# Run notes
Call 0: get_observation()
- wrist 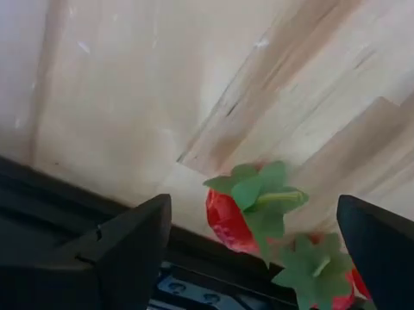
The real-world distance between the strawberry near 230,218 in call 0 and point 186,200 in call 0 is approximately 0.035 m.
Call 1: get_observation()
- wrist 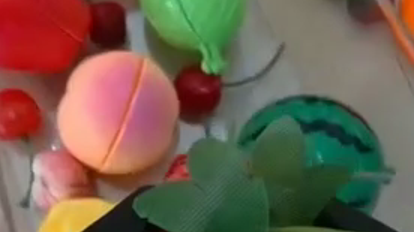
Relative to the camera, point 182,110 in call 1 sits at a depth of 0.227 m.
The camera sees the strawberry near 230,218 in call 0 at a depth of 0.110 m.
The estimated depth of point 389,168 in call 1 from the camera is 0.237 m.
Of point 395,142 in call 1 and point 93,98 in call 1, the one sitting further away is point 395,142 in call 1.
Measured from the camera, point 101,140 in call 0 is 0.121 m away.
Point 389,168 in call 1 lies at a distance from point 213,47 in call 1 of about 0.103 m.
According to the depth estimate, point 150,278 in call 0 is 0.087 m from the camera.
